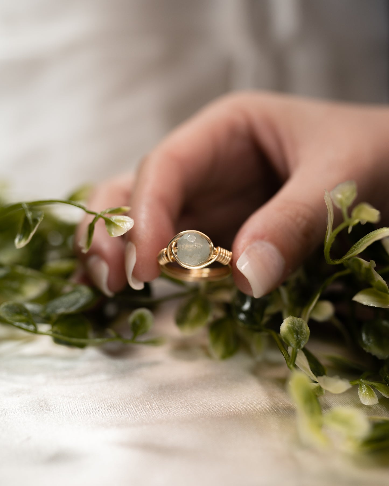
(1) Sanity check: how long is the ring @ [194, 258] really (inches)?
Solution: 0.8
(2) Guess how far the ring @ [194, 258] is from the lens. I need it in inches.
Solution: 6.8
